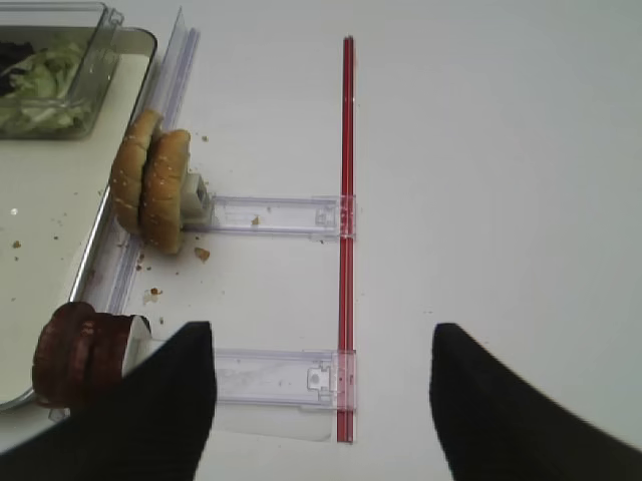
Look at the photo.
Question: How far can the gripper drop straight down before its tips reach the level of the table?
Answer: 0.210 metres

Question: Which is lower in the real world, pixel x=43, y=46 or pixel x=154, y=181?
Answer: pixel x=43, y=46

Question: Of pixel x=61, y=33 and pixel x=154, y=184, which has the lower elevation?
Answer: pixel x=61, y=33

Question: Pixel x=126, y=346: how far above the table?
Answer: 0.057 metres

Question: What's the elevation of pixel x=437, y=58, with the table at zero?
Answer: 0.000 metres

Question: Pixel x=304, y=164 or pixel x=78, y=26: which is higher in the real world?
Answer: pixel x=78, y=26

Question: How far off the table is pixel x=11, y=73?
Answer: 0.026 metres

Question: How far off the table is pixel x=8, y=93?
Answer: 0.028 metres

